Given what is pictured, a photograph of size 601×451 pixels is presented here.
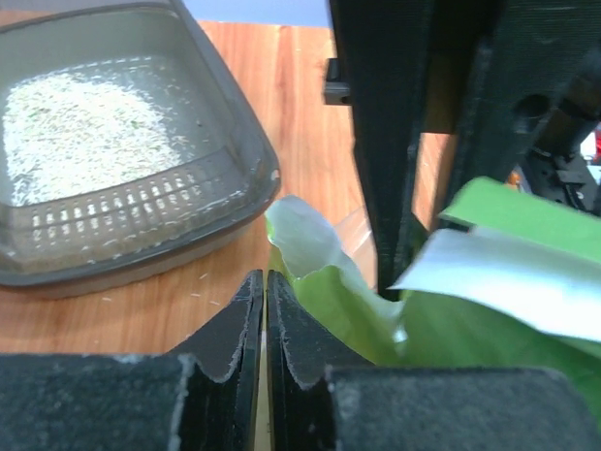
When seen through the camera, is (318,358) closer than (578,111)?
Yes

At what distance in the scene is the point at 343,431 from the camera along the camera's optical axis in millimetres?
32

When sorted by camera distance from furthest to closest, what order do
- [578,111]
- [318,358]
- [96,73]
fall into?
[96,73] > [578,111] > [318,358]

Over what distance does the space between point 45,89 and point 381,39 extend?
0.504 meters

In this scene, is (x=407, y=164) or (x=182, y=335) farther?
(x=182, y=335)

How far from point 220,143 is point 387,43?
0.368 metres

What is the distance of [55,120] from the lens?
44.2cm

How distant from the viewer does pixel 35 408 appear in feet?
0.097

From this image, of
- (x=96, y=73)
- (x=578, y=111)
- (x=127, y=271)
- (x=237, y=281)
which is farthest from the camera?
(x=96, y=73)

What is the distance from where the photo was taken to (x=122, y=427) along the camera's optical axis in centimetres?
3.0

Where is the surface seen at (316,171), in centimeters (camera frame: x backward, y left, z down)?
(-45.6, -1.6, -5.8)

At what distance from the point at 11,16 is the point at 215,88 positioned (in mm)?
258

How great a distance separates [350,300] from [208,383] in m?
0.097

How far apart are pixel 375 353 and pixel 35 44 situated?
0.521 meters

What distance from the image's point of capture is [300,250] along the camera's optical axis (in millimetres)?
148

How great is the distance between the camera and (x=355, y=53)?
101mm

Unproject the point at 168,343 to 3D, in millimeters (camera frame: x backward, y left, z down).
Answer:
(-324, 106, 94)

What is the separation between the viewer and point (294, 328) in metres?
0.096

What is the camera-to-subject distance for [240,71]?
21.56 inches

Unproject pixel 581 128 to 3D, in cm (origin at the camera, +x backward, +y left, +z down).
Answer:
(-45.2, -28.7, -9.9)

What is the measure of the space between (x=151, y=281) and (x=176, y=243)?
70 mm

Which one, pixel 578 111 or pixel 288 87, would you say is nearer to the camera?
pixel 578 111

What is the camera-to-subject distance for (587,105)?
41.9 centimetres
